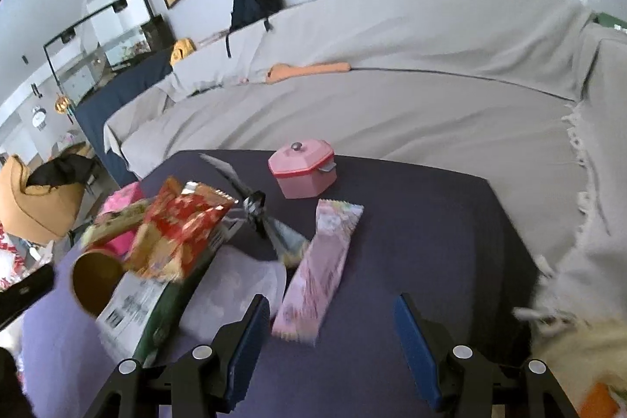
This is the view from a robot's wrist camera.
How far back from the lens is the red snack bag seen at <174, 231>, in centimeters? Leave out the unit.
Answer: 17.7
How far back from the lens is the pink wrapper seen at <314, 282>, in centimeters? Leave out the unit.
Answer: 17.5
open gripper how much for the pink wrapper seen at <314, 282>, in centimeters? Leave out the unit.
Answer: 2.9
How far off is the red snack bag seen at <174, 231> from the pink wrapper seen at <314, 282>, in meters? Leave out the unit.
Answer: 0.111
